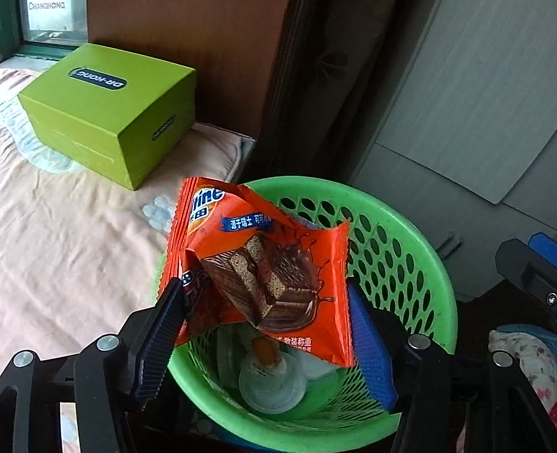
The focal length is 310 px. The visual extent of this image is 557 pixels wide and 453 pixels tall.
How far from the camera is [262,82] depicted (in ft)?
1.140

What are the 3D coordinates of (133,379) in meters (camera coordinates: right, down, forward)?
(-0.035, 0.038, 0.063)

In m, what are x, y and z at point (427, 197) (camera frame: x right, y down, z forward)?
(0.363, -0.066, 0.683)

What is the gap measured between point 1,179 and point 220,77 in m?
0.330

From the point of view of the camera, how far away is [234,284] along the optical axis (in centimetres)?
11.2

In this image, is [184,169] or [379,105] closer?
[184,169]

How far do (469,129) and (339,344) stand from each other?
23.71 inches

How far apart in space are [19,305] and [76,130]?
19.3 centimetres

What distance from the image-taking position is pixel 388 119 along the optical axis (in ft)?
1.852

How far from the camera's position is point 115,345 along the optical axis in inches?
2.72

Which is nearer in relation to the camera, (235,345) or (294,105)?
(235,345)

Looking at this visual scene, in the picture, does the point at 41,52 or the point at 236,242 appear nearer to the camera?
the point at 236,242

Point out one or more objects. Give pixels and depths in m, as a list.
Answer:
- green perforated plastic waste basket (407,259): 0.311 m
- lime-green cardboard box (107,110): 0.262 m

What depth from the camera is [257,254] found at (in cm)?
11.4

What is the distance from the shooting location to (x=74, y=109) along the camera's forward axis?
256 mm

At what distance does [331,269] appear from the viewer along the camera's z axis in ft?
0.378

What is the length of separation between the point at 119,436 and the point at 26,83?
67.2 centimetres

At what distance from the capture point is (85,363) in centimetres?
6.1
